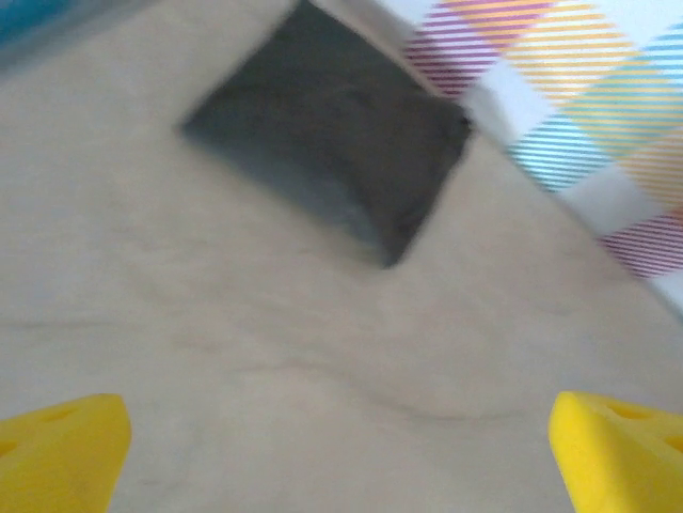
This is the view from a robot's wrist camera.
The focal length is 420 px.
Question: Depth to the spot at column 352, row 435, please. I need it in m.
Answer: Approx. 0.332 m.

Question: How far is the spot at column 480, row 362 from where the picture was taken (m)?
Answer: Approx. 0.403 m.

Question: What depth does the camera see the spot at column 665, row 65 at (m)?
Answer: Approx. 0.380 m.

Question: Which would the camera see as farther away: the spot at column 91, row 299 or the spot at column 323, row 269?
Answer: The spot at column 323, row 269.

